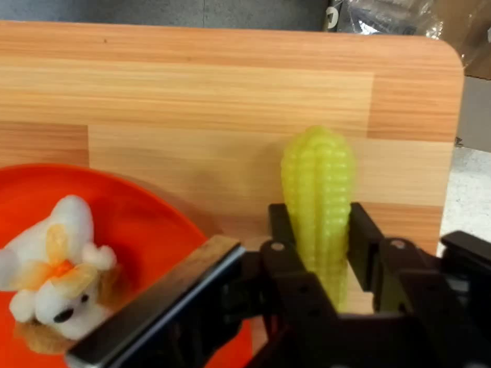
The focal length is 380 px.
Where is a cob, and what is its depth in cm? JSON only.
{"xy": [319, 159], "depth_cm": 15.4}
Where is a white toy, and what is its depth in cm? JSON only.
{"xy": [52, 267], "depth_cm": 16.7}
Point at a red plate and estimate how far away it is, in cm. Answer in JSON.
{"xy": [1, 201], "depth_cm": 18.9}
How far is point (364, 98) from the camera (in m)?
0.183
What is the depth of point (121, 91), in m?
0.185
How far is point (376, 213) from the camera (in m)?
0.195
